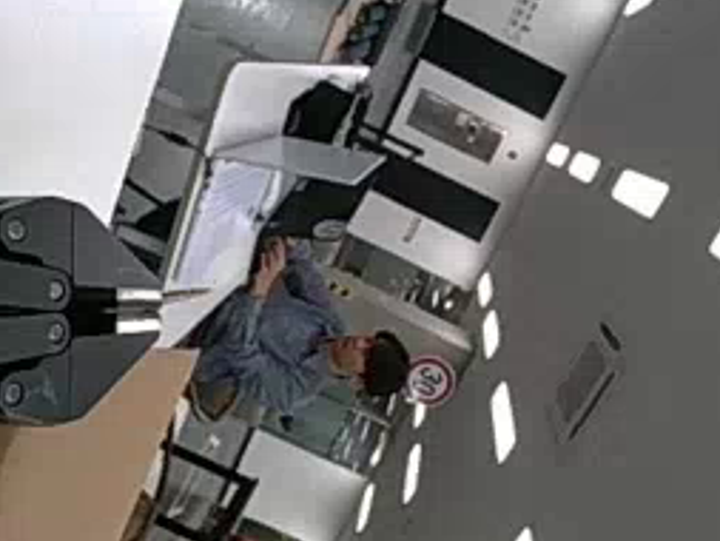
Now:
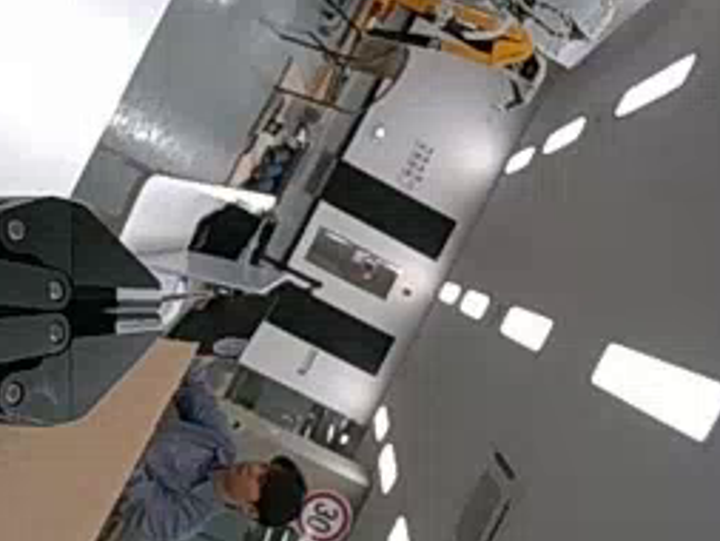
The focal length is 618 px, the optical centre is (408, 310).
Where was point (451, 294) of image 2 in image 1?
[559, 156]
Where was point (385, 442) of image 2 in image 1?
[489, 309]
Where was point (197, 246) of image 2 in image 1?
[291, 129]
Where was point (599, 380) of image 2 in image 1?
[718, 250]
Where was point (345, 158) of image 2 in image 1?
[446, 9]
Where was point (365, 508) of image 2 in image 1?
[468, 372]
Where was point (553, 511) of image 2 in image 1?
[658, 383]
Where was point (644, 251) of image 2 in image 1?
out of view
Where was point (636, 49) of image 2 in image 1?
out of view
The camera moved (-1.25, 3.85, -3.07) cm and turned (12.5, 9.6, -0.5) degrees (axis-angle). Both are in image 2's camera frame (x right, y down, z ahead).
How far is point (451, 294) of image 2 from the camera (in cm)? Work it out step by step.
In image 1: (559, 156)
Lens distortion: small
With the camera's turn undone = (559, 156) rotated by (-12.5, -9.6, 0.5) degrees = (450, 297)
Shift in y = 297 - 294 = 3 px, too small to triangulate
Estimated depth ≈ 900.6 cm
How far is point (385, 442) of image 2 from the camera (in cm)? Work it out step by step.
In image 1: (489, 309)
Lens distortion: small
With the camera's turn undone = (489, 309) rotated by (-12.5, -9.6, 0.5) degrees = (385, 446)
Shift in y = 446 - 442 = 4 px, too small to triangulate
Estimated depth ≈ 830.8 cm
